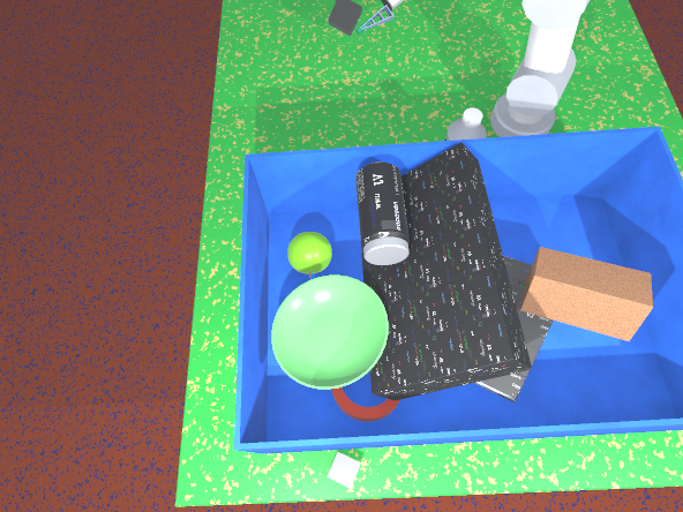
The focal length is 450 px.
The spot at 585,351 and the block seen at 344,469: which is further from the camera? Answer: the spot at 585,351
Along the viewing direction, how far away is the jar seen at 382,213? Answer: 60.8cm
The spot at 9,324 closer than 80cm to the lens? (Y/N) Answer: N
What's the as-the-crow-flies distance from the jar seen at 382,213 to the box seen at 587,293? Answer: 27.3cm
Depth reading at the box seen at 587,293? Answer: 56.3cm
